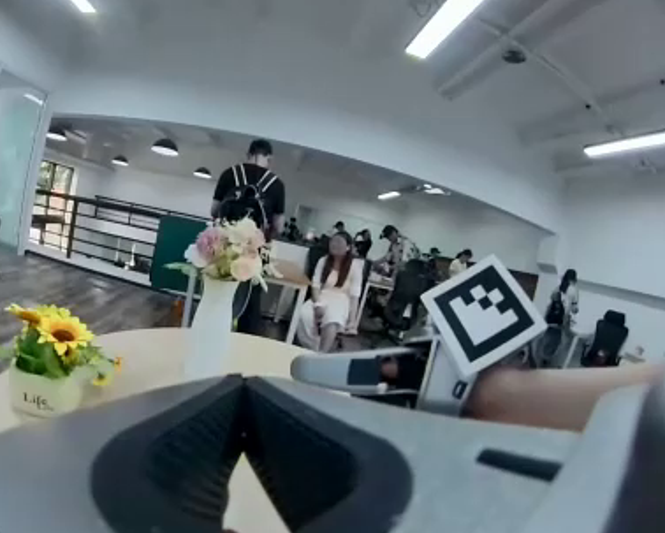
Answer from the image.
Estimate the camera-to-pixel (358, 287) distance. 2.61 m
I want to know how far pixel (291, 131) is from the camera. 2.71 m
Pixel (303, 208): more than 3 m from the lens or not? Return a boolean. true
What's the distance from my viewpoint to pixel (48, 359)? 0.23 m
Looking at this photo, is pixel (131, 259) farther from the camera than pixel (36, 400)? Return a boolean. true
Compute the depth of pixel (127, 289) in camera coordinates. 2.44 m
